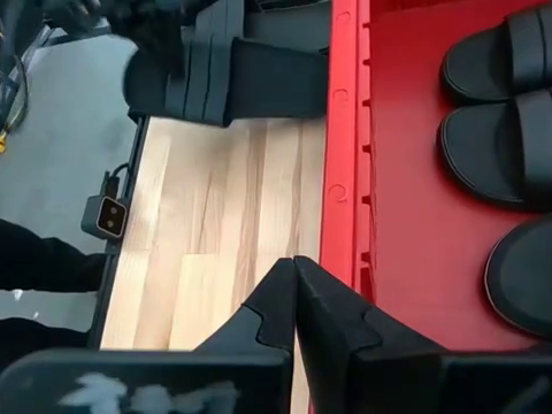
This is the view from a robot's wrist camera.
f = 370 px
Looking at the point at column 505, row 158 and the point at column 29, row 29, the one further back is the point at column 29, row 29.
The point at column 102, row 159 sits 1.7 m from the camera.
The point at column 339, row 211 has a depth from the camera of 0.2 m.
